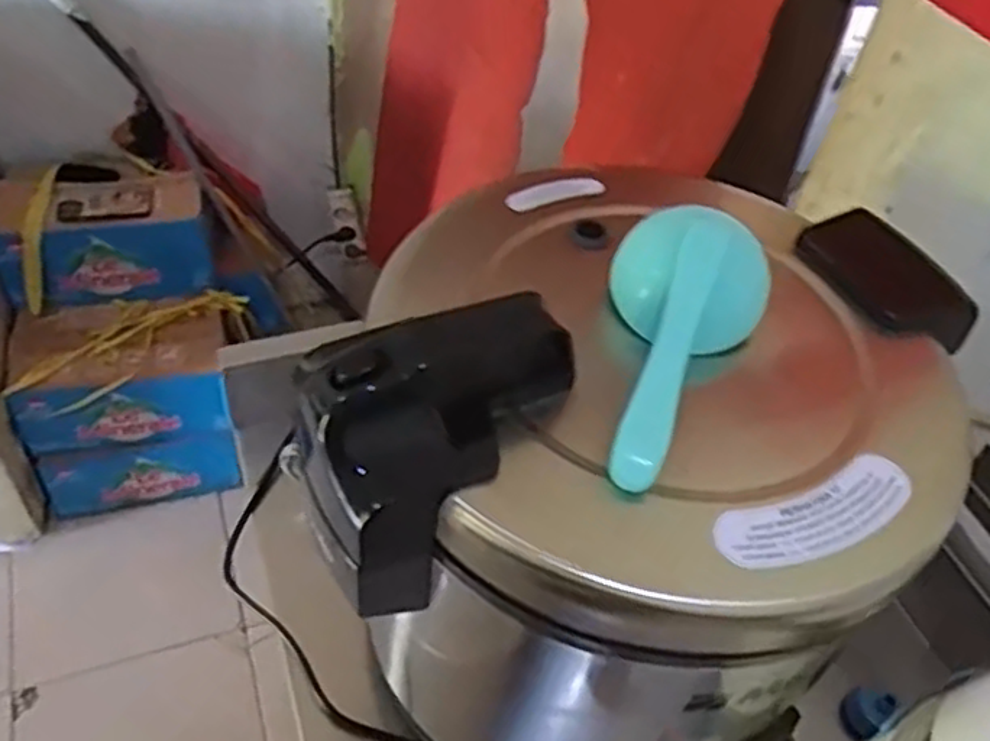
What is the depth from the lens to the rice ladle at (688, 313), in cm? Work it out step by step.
Edge pixels: (759, 241), (608, 474)
Physical size across the view ≈ 15.5 cm
Size in the image = √((759 − 608)² + (474 − 241)²) = 278 px
Focal length ≈ 860 px
Depth = focal length × physical size / size in the image = 860 × 15.5 / 278 = 47.9 cm
